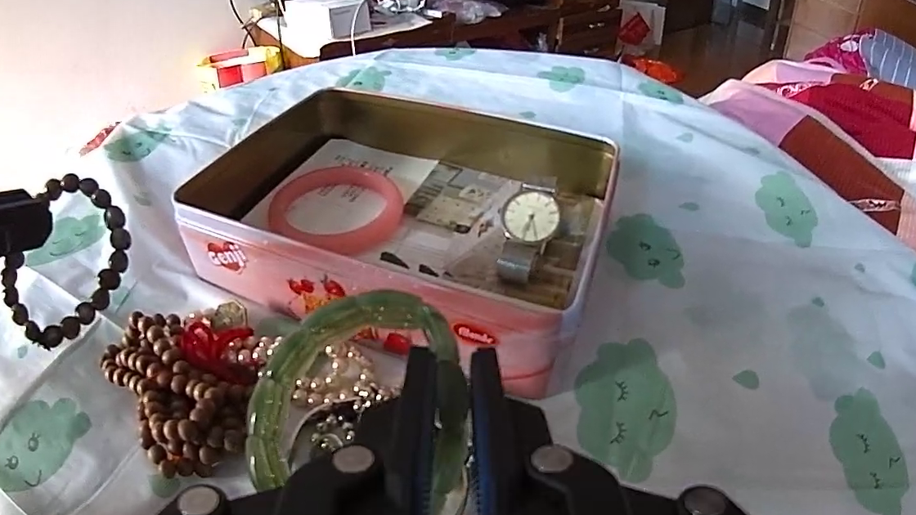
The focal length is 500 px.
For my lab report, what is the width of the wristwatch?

2.7 cm.

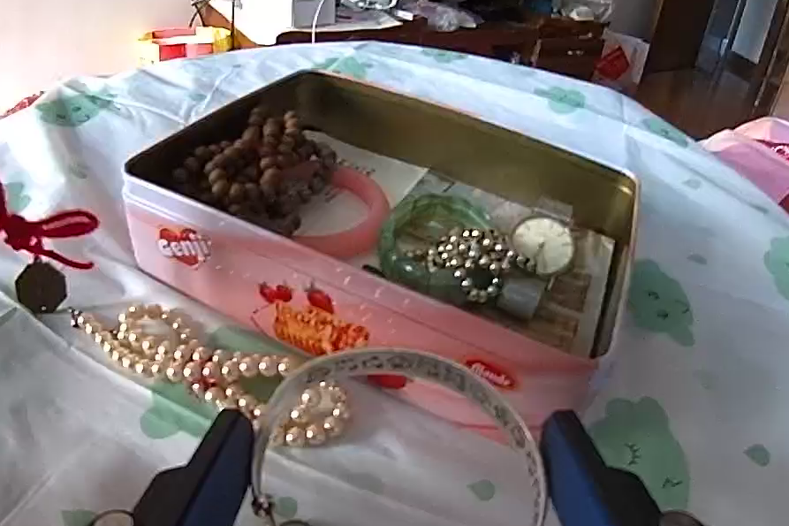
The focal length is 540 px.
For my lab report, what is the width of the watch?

3.0 cm.

